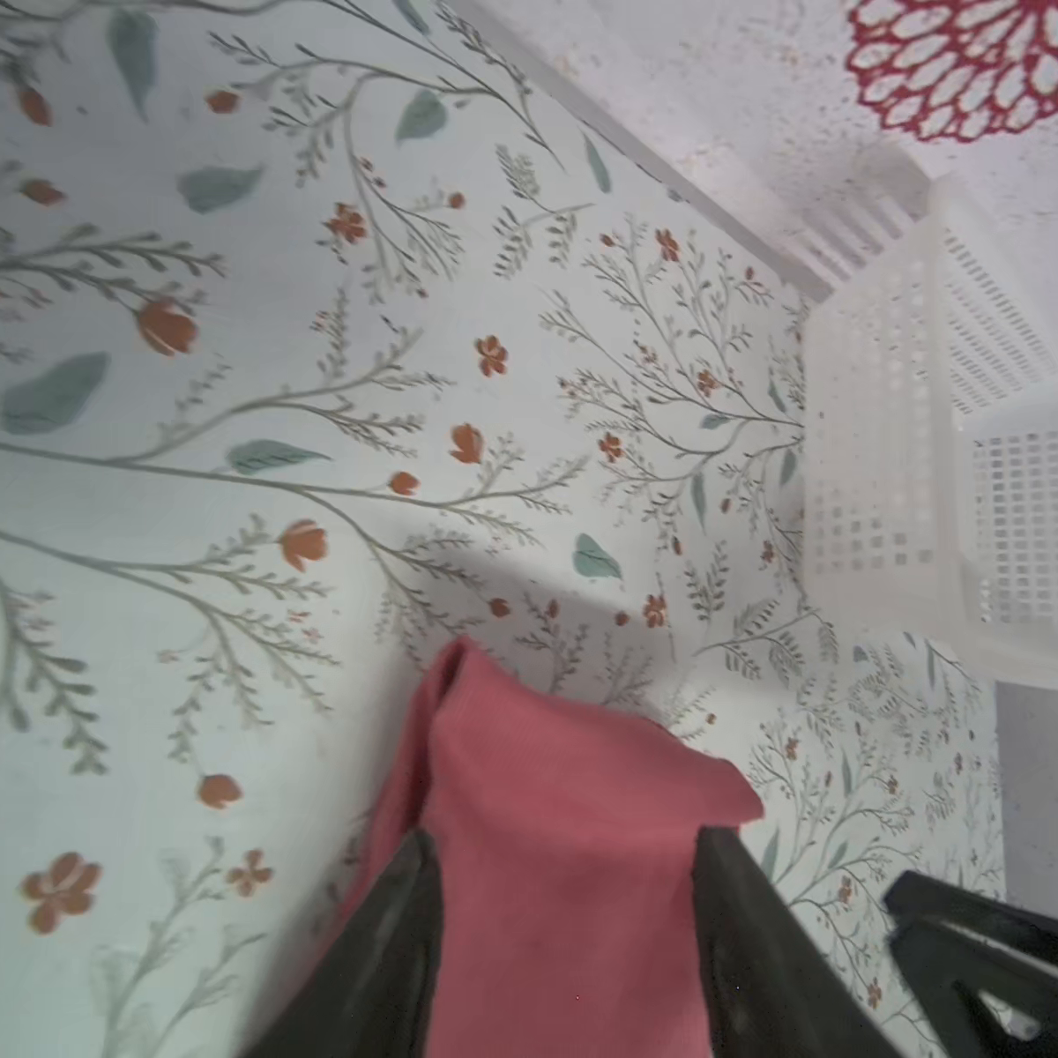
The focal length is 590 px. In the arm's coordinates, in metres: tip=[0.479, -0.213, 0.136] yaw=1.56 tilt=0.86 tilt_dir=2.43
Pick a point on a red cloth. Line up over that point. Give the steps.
Red cloth: at (567, 915)
Spot straight below the gripper: (326, 738)
Offset right in the image ~ 0.087 m
Offset up in the image ~ -0.068 m
Image right, in the arm's axes = (cos(yaw), sin(yaw)) = (cos(1.56), sin(1.56)) = (0.011, 1.000)
Image up, in the arm's axes = (-sin(yaw), cos(yaw)) = (-1.000, 0.011)
Move = offset right * image right + offset up * image up = 0.087 * (0.011, 1.000) + (-0.068) * (-1.000, 0.011) = (0.069, 0.086) m
Target = tip + move = (0.479, -0.213) + (0.069, 0.086) = (0.548, -0.127) m
Length of the move = sqrt(0.069**2 + 0.086**2) = 0.110 m
Lined up already (within 0.02 m)? 0.110 >= 0.02, so no
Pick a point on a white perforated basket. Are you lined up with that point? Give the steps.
White perforated basket: at (878, 459)
Spot straight below the gripper: (326, 738)
Offset right in the image ~ 0.275 m
Offset up in the image ~ 0.121 m
Image right, in the arm's axes = (cos(yaw), sin(yaw)) = (cos(1.56), sin(1.56)) = (0.011, 1.000)
Image up, in the arm's axes = (-sin(yaw), cos(yaw)) = (-1.000, 0.011)
Move = offset right * image right + offset up * image up = 0.275 * (0.011, 1.000) + 0.121 * (-1.000, 0.011) = (-0.118, 0.276) m
Target = tip + move = (0.479, -0.213) + (-0.118, 0.276) = (0.361, 0.063) m
Length of the move = sqrt((-0.118)**2 + 0.276**2) = 0.300 m
Lined up (within 0.02 m)? 0.300 >= 0.02, so no
